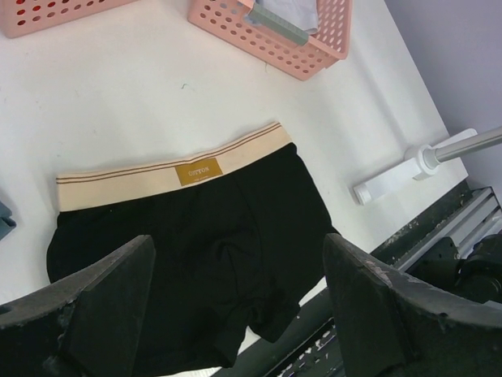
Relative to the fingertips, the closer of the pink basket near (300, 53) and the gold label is the gold label.
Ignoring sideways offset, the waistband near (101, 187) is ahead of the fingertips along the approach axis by 6 inches.
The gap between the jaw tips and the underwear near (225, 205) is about 10 inches.
